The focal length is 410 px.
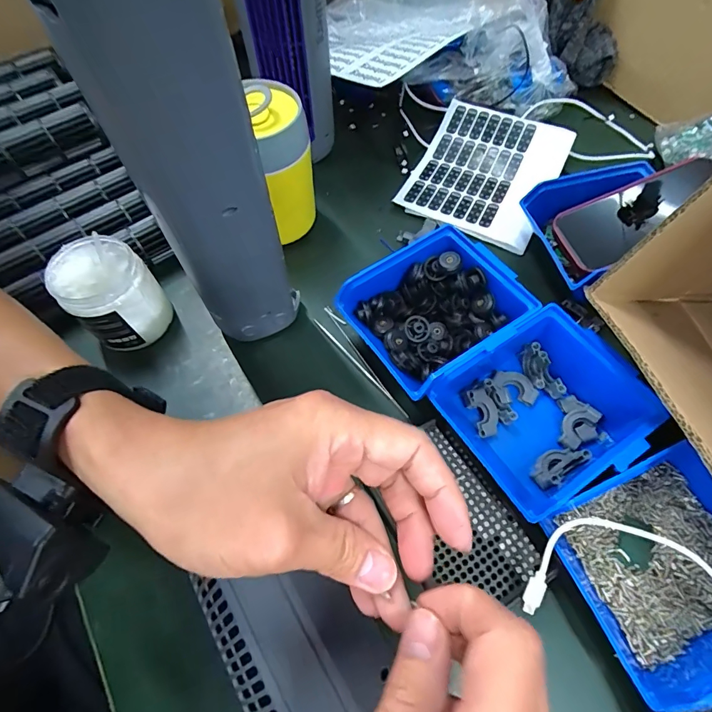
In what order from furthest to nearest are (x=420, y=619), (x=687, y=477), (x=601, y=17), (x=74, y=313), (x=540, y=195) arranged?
(x=601, y=17)
(x=540, y=195)
(x=74, y=313)
(x=687, y=477)
(x=420, y=619)

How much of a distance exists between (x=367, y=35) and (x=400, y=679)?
656mm

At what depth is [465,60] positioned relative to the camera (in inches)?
19.66

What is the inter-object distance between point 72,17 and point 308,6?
0.285m

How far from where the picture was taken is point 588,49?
21.12 inches

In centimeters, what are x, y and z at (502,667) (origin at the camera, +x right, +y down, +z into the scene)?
(4.8, 10.2, 13.4)

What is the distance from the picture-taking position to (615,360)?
1.054ft

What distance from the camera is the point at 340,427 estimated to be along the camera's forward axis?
0.578ft

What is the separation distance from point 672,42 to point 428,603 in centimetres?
75.5

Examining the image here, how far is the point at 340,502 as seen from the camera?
0.205 meters

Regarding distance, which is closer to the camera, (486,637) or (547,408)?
(486,637)

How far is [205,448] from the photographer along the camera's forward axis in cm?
16.8

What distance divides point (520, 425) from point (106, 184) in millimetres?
492

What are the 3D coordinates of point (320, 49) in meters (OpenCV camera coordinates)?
(-0.037, -0.318, 0.426)

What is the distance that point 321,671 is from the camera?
20.9 centimetres

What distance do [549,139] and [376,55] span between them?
234 millimetres

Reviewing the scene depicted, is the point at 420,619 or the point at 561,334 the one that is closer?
the point at 420,619

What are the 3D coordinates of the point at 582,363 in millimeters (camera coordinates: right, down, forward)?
(188, 6, 341)

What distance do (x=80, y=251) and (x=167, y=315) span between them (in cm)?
8.9

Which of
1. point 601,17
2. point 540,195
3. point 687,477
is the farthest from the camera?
point 601,17

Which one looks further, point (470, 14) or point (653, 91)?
point (653, 91)

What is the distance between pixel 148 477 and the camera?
0.160m

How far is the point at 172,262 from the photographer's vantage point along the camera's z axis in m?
0.448
